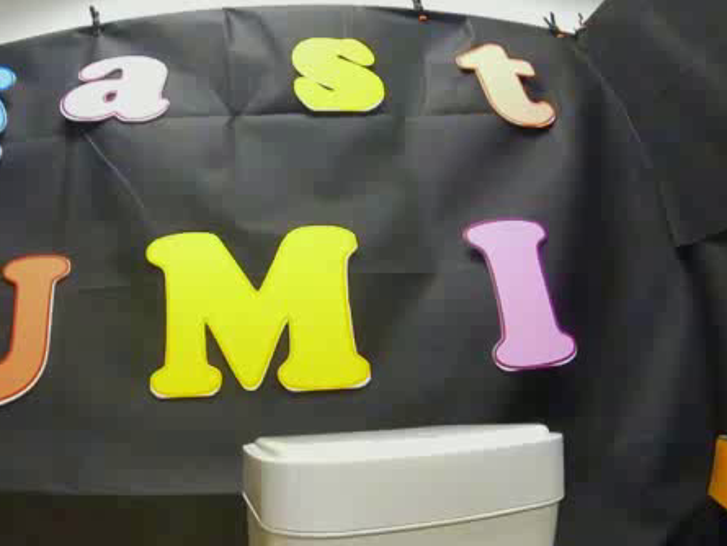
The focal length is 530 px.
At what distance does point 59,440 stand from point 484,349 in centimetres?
67.7

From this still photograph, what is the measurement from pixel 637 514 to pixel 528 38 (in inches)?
47.25

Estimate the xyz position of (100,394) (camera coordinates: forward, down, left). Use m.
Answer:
(0.668, 0.196, 0.379)

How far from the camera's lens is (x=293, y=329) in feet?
2.553

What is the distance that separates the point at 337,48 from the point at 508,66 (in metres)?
0.384

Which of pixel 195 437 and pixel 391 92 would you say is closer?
pixel 195 437

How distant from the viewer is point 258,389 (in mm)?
732

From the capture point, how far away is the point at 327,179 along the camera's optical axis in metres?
0.899

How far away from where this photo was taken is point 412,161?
37.04 inches

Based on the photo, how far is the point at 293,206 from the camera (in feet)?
2.824

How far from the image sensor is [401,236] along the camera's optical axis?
870 mm

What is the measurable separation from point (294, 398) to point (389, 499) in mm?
533

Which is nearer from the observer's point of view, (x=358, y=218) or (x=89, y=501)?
(x=89, y=501)

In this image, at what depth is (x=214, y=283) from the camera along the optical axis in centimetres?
77.5

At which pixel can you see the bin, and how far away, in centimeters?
(405,545), 22.4 centimeters

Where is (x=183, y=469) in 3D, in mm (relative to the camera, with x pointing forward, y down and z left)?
(660, 318, 248)

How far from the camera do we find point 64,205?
0.775 m

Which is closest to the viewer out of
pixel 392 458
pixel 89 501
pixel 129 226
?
pixel 392 458
